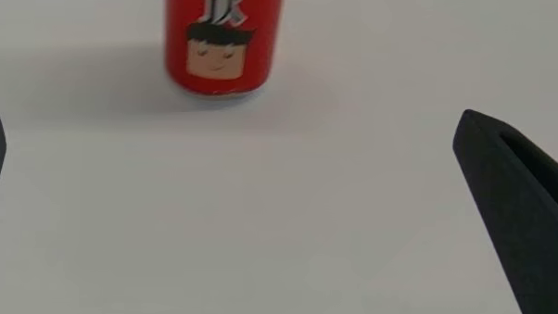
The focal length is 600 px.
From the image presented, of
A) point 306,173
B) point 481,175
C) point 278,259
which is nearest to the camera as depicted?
point 481,175

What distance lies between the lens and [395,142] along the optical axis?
1.028ft

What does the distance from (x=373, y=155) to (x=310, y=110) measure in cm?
4.0

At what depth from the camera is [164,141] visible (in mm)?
289

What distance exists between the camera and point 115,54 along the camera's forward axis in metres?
0.32

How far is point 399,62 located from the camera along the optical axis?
35.5 centimetres

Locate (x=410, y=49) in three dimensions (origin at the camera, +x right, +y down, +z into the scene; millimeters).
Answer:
(74, -63, 364)

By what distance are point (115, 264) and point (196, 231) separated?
38mm

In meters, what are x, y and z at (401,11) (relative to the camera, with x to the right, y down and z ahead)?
(0.074, -0.091, 0.387)

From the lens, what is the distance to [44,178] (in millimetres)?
263

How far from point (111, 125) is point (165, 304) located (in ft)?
0.33

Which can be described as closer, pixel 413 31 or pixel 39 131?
pixel 39 131

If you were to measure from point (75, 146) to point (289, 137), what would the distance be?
0.347ft

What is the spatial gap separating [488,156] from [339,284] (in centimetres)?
14.8

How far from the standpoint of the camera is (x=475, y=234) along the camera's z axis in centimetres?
28.1

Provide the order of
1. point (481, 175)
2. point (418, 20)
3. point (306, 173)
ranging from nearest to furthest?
point (481, 175)
point (306, 173)
point (418, 20)

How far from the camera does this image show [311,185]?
0.937 feet

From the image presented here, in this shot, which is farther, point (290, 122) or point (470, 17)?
point (470, 17)

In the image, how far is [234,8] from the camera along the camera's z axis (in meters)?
0.27

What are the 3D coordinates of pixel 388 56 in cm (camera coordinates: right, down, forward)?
(6.1, -5.8, 35.6)

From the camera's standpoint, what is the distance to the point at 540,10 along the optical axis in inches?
16.02

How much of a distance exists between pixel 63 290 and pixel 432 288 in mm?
150

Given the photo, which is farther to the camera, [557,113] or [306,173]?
[557,113]
